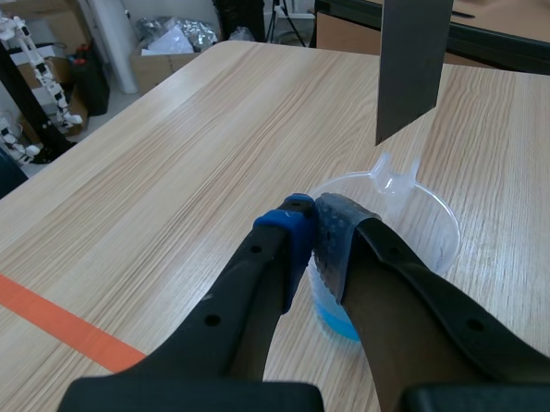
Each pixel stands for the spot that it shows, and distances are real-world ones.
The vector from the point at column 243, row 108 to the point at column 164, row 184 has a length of 16.8 centimetres.
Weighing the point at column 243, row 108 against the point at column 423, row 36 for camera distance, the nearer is the point at column 423, row 36.
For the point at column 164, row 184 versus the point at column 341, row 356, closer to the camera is the point at column 341, row 356.
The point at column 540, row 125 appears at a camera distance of 41.2 centimetres.
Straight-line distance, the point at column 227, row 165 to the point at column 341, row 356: 24.0 centimetres.
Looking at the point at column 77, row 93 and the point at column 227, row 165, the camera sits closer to the point at column 227, row 165.
